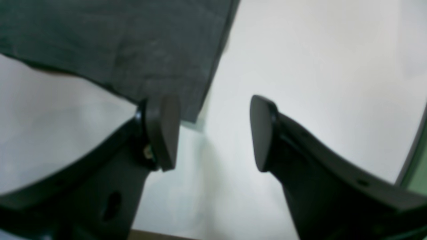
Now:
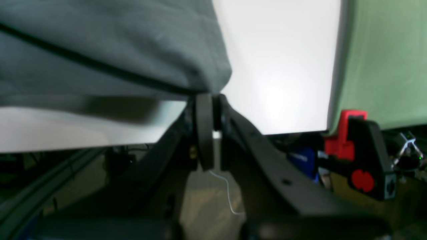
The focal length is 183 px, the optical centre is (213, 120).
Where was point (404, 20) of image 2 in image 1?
out of view
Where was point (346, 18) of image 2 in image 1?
[400, 181]
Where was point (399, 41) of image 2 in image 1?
out of view
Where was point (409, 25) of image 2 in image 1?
out of view
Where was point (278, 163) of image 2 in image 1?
on the gripper
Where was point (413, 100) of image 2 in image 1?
out of view
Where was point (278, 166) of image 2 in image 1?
on the gripper
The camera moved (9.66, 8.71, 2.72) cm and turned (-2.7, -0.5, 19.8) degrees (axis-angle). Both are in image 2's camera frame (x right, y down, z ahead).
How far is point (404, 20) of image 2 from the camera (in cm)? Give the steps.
Same point in image 1: out of view, so can't triangulate
Estimated depth ~ 19.1 cm
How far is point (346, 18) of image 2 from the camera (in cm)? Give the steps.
Same point in image 1: (400, 181)
Lens distortion: small
With the camera's turn undone = (400, 181) rotated by (2.7, 0.5, -19.8) degrees = (410, 105)
Disparity in y = 105 - 18 = 87 px
Pixels from centre = 105 - 120 = -15 px
Depth = (focal length * move down - pixels from centre * move ahead) / disparity = (183 * 8.71 - (-15) * 2.72) / 87 = (1593.93 - (-40.8)) / 87 = 1634.73 / 87 = 18.8 cm
